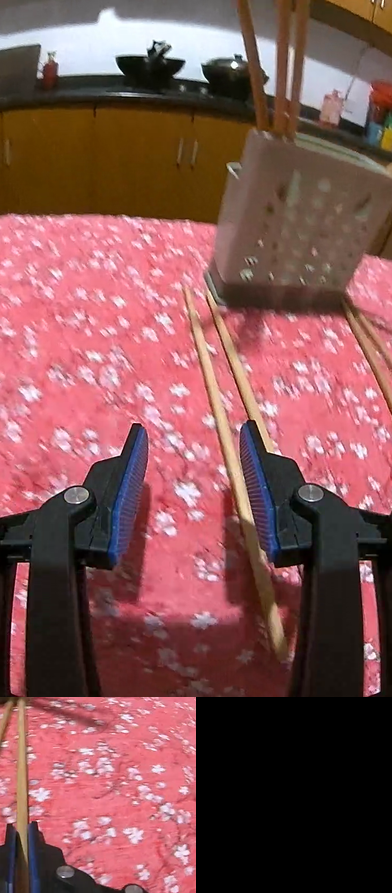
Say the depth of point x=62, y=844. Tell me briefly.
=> Approximately 12.7 centimeters.
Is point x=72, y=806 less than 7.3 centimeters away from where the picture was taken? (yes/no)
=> No.
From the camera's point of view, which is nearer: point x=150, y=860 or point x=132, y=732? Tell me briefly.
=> Closer: point x=150, y=860
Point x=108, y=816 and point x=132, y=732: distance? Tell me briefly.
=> Close to 8.8 centimeters.
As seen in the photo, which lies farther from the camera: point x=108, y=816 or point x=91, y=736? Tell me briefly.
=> point x=91, y=736
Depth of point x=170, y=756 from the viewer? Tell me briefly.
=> That's 18.3 centimeters.
